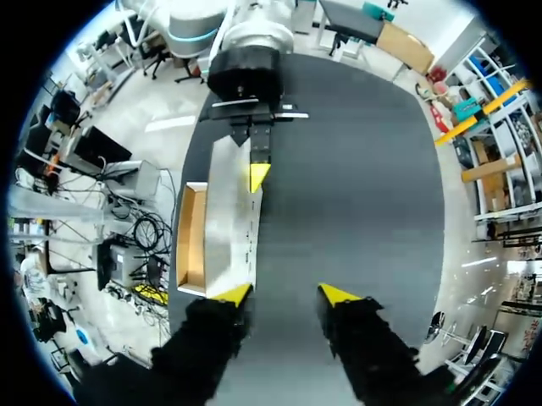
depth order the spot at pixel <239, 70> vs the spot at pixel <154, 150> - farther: The spot at pixel <154, 150>.
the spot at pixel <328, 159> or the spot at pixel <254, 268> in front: The spot at pixel <254, 268>.
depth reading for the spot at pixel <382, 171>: 36.2 centimeters.
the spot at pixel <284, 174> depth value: 34.3 centimeters.
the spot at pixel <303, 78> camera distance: 38.6 centimeters.
